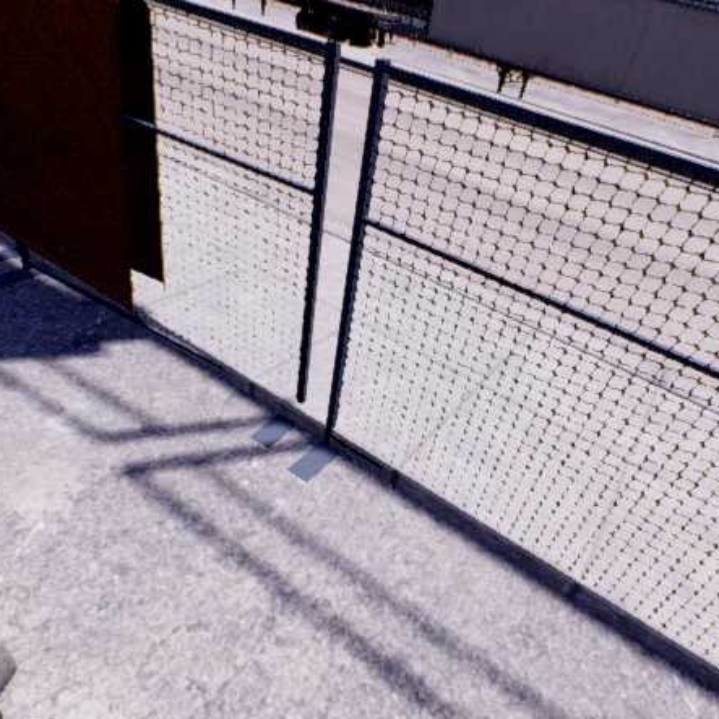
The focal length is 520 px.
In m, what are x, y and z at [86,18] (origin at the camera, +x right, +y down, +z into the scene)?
(-1.43, -1.81, 3.04)

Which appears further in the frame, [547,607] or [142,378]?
[142,378]

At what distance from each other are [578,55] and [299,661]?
20.2 metres

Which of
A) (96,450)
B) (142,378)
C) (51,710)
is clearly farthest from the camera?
(142,378)

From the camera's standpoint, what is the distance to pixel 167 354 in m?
4.14

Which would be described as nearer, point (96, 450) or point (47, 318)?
point (96, 450)

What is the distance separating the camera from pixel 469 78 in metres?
23.4

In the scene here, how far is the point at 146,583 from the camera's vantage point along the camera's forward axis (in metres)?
2.63

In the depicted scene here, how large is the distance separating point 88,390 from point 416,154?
868cm

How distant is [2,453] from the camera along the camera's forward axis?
3186 millimetres

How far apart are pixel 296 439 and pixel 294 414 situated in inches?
7.1

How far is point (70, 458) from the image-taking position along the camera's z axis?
10.5 ft

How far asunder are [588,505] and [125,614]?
2705mm

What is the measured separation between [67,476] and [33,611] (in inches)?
32.2

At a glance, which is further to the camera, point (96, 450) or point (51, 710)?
point (96, 450)

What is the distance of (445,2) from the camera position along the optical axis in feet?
63.5

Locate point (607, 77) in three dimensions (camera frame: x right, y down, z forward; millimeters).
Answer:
(8189, -9187, 16884)

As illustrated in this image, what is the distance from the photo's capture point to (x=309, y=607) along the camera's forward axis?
2614mm

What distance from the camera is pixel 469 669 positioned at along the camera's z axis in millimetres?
2439

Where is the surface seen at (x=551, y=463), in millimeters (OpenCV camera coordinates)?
(1353, 735, 3496)

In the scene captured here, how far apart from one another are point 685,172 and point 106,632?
15.8 meters

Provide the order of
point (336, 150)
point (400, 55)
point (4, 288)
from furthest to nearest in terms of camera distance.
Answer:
point (400, 55), point (336, 150), point (4, 288)

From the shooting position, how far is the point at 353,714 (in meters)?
2.23
